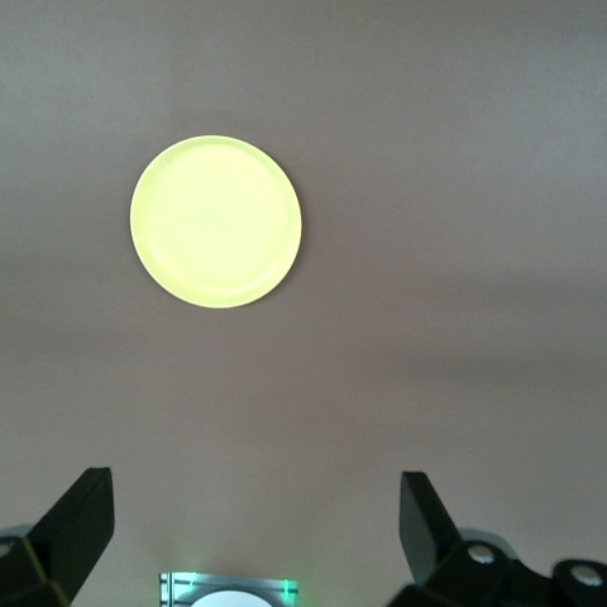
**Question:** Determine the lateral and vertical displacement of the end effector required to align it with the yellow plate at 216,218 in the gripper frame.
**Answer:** 7.1 cm left; 11.2 cm up

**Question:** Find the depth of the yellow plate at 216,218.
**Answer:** 54.4 cm

